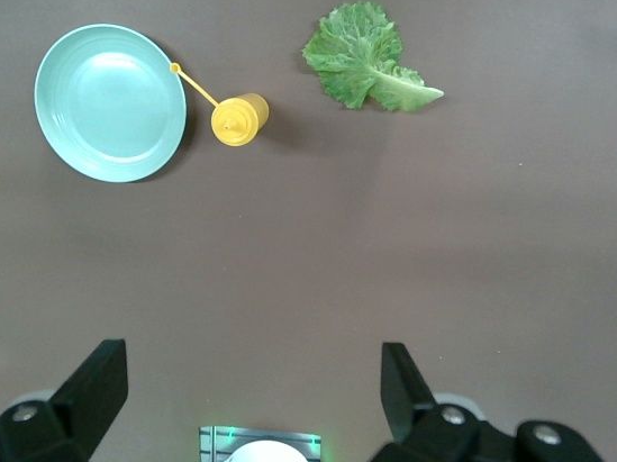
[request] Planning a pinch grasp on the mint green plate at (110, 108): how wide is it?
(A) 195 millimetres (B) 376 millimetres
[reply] (A) 195 millimetres
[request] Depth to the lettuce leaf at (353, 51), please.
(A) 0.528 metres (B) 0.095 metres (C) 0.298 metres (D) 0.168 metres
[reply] (A) 0.528 metres
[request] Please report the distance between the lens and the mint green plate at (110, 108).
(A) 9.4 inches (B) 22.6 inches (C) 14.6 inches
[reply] (B) 22.6 inches
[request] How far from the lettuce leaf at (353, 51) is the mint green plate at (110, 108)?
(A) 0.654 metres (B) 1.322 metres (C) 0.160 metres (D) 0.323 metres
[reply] (D) 0.323 metres
